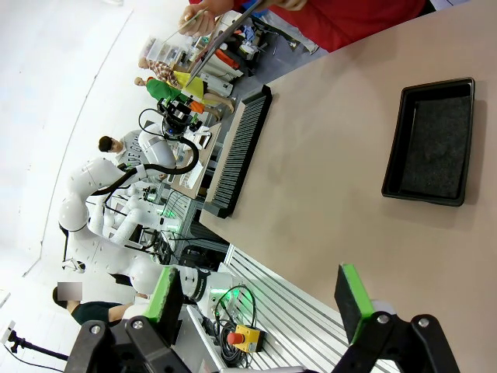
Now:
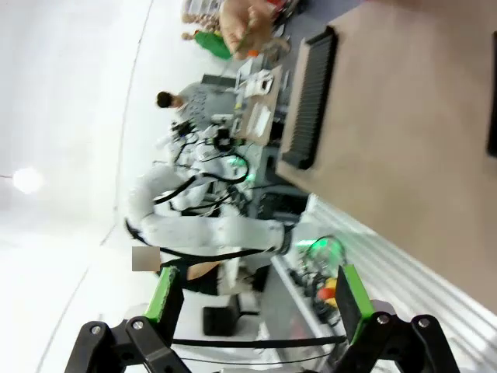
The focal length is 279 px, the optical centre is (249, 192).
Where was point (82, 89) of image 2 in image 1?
[31, 112]
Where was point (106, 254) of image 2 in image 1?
[26, 286]
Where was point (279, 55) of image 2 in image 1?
[223, 115]
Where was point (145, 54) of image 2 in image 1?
[97, 91]
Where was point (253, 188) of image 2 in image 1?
[177, 239]
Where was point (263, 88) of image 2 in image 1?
[200, 144]
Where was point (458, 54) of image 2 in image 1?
[372, 112]
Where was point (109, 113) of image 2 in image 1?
[51, 142]
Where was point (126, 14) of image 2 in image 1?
[89, 46]
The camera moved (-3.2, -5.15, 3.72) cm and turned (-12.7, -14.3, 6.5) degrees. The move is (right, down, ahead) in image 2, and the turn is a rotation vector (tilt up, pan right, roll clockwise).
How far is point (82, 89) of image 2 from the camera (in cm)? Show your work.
In image 1: (31, 112)
Lens distortion: too large to triangulate
Depth ≈ 415.3 cm
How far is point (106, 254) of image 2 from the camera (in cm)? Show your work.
In image 1: (26, 286)
Lens distortion: too large to triangulate
Depth ≈ 409.1 cm
